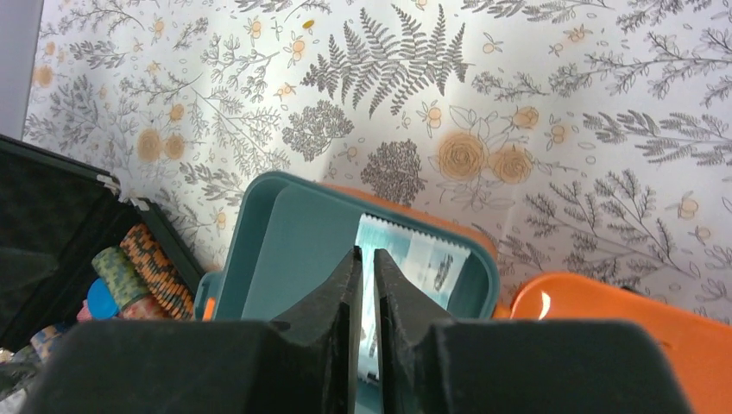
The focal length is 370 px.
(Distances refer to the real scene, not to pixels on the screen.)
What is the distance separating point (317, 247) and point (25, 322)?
0.458 m

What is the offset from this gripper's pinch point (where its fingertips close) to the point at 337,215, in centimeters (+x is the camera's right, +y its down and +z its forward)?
(-1.9, -1.6, 8.4)

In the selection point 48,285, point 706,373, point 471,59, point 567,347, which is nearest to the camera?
point 567,347

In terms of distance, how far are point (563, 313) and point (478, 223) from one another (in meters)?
0.124

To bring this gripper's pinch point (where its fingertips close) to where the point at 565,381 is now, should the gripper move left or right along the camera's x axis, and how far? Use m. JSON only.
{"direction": "right", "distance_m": 0.017}

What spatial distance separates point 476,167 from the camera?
1.007ft

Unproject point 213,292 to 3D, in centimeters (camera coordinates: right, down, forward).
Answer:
(-11.3, 5.9, 26.9)

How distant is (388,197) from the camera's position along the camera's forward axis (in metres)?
0.334

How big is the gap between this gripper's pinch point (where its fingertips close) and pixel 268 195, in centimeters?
11.3

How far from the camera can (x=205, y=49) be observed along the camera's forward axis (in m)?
0.408

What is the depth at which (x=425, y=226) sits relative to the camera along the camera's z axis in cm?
19.5

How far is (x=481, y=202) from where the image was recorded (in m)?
0.306

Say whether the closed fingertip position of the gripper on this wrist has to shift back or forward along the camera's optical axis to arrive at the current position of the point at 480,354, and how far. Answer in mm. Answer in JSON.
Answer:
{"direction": "back", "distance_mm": 116}

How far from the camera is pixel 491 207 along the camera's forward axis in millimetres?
303

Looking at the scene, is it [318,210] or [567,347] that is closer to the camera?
[567,347]

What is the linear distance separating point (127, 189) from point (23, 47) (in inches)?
11.53

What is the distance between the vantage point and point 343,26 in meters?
0.349

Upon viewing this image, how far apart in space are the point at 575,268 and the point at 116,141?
0.517 meters

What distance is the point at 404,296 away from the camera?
0.097 meters

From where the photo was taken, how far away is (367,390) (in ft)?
0.748

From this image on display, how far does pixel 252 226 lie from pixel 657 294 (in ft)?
0.935

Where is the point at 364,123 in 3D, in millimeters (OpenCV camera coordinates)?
(-4, -80, 342)

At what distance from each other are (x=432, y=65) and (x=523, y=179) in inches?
4.85

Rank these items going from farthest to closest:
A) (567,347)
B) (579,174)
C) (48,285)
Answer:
1. (48,285)
2. (579,174)
3. (567,347)

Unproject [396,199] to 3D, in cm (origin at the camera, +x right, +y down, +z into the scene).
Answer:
(2.4, -1.0, 33.1)

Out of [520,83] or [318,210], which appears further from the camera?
[520,83]

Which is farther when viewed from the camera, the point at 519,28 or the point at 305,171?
the point at 305,171
